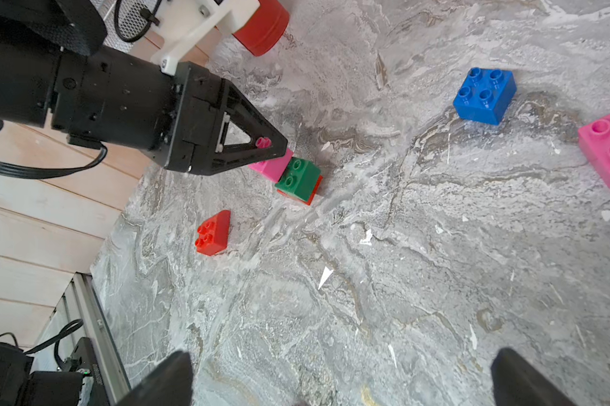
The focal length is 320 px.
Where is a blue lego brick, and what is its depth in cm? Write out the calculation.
Location: (484, 95)
Edge pixels: (463, 83), (508, 106)
Size in the image = √((508 - 463)² + (106 - 83)²) = 51 px
Actual size ≈ 3.6 cm
Distance from the camera = focal length × actual size / size in the image = 320 × 3.6 / 51 = 22.6 cm
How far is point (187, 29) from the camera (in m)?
0.222
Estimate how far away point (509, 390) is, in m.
0.086
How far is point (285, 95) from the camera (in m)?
0.448
